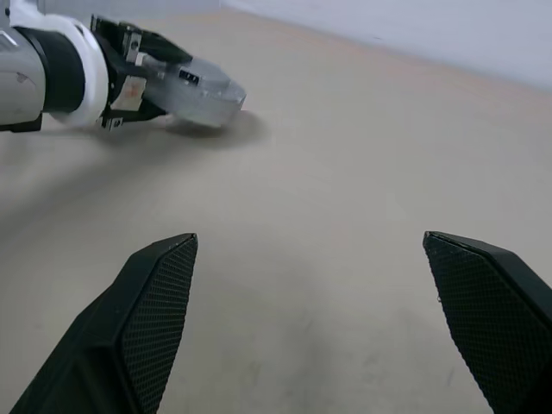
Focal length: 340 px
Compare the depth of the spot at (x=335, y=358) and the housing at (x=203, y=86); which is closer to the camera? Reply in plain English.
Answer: The spot at (x=335, y=358) is nearer.
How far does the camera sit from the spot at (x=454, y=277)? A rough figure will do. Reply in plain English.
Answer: Roughly 9 centimeters.
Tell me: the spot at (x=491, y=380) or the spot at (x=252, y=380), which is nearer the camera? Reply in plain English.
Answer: The spot at (x=491, y=380) is in front.
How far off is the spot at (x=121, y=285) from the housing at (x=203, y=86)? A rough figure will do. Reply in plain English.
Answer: Looks like 24 centimeters.
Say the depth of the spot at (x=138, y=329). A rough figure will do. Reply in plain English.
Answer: I'd say 6 centimeters.
